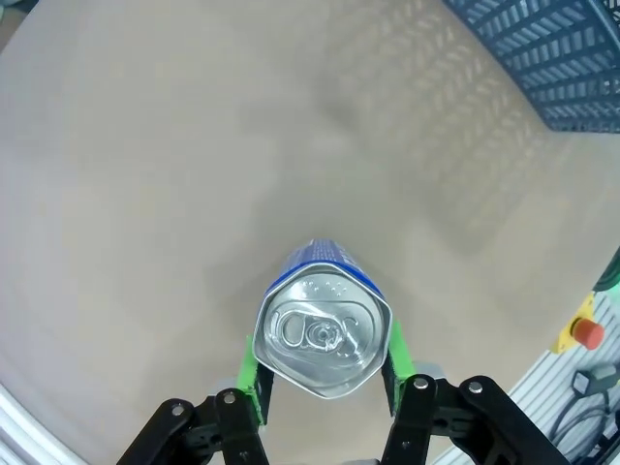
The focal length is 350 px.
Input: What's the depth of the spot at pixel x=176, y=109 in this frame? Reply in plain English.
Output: The z-distance from the camera to the spot at pixel x=176, y=109 is 22.3 centimeters.
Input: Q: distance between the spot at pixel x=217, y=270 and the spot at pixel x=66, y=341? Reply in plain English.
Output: The estimated distance from the spot at pixel x=66, y=341 to the spot at pixel x=217, y=270 is 16.4 centimeters.
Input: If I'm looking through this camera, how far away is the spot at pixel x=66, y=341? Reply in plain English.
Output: The range from the camera to the spot at pixel x=66, y=341 is 24.9 centimeters.
